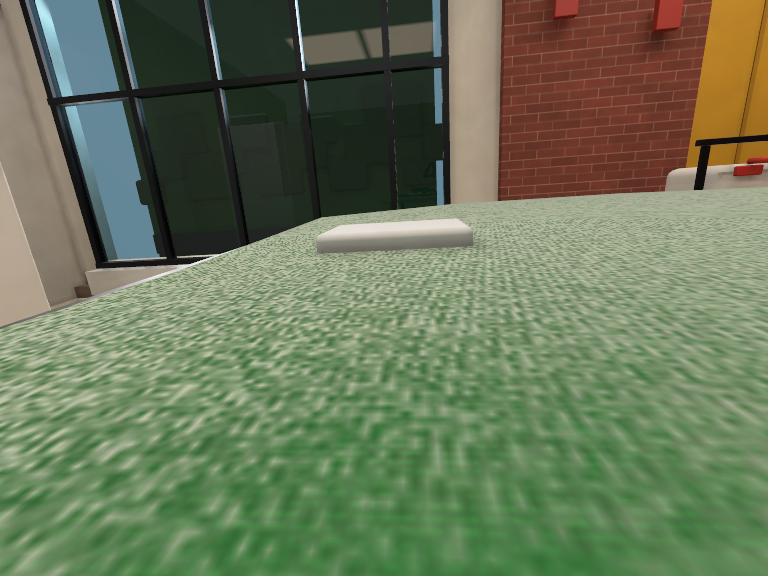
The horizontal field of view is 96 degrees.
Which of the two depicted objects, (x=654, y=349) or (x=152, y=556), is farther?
(x=654, y=349)

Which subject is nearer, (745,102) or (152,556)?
(152,556)

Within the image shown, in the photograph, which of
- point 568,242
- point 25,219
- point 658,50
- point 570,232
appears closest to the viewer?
point 568,242

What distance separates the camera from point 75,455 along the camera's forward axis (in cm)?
11.6

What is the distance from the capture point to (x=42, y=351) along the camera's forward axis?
0.21 m

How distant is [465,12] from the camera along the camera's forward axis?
9.102ft

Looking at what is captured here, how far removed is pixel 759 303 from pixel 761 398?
12.7 centimetres

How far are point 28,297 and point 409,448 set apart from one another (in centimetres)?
221.0

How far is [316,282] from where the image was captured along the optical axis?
328 millimetres

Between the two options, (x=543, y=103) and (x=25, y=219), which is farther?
(x=25, y=219)

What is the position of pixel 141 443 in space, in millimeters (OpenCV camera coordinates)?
(-84, 54, 120)

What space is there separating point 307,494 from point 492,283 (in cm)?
22.8

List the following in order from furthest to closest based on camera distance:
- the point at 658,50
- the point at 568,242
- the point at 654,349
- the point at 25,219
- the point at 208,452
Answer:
the point at 25,219 → the point at 658,50 → the point at 568,242 → the point at 654,349 → the point at 208,452

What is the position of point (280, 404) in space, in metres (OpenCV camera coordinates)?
(-0.041, 0.046, 0.137)

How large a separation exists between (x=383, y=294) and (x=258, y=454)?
175 millimetres

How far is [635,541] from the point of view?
7.7 cm

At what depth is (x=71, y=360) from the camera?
0.628 feet

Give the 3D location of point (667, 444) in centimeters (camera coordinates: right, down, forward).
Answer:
(8.5, 4.7, 10.4)

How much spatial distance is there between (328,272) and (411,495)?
291 millimetres

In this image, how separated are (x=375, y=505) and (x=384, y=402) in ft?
0.15

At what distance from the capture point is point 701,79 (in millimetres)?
2629

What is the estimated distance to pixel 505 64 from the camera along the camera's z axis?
2718 mm

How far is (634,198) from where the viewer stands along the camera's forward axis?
1.18m
